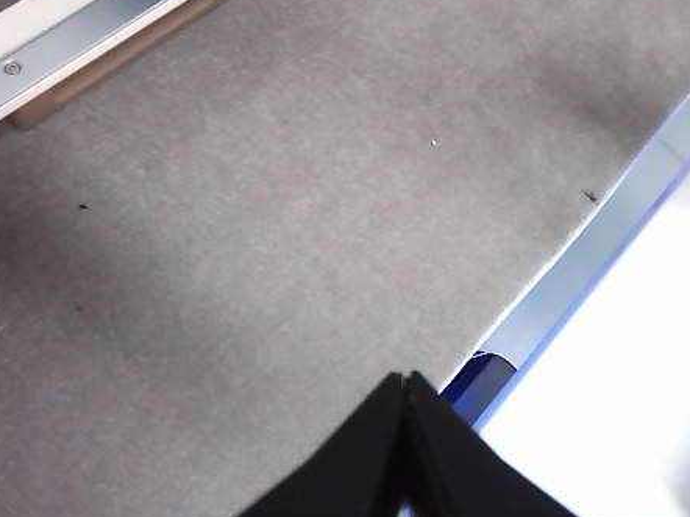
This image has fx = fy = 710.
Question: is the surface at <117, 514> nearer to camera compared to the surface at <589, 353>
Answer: yes

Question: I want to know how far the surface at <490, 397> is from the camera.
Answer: ~362 mm

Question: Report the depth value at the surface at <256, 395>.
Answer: ~337 mm

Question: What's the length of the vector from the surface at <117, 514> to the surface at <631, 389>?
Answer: ~261 mm

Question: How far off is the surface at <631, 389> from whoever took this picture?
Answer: ~375 mm

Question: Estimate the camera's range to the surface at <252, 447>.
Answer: ~330 mm

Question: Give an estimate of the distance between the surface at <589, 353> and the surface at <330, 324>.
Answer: ~144 mm

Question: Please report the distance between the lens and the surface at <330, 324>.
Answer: ~355 mm

